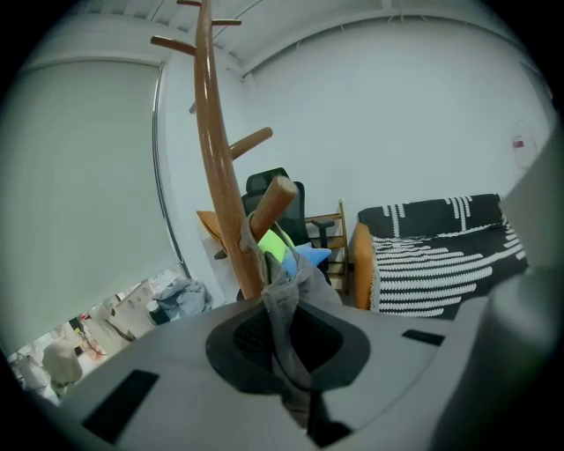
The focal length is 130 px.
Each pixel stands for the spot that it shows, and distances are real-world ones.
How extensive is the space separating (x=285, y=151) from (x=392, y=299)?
5.388 ft

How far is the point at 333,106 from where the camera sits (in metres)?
1.019

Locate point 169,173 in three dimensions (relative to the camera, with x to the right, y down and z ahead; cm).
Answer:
(-71.2, -33.5, 66.8)

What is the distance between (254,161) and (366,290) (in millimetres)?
1523

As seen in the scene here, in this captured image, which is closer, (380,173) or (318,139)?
(380,173)

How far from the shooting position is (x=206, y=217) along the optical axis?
666 mm

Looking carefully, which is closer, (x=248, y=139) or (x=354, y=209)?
(x=248, y=139)

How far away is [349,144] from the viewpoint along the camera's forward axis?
107.4 cm

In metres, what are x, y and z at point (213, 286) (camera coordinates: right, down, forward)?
(-0.486, 0.431, 0.847)

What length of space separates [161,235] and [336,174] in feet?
5.296

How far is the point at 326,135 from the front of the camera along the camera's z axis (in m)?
1.152

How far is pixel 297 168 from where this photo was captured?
1.399 metres

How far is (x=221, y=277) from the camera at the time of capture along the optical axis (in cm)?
90.7

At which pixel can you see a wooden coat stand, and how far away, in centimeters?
(217, 149), 11.6 centimeters

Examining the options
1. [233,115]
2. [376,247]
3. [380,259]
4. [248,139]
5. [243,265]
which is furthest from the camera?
[233,115]

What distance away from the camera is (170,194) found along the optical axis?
0.720 m

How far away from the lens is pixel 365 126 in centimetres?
94.8

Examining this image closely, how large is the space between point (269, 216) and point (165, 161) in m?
1.058
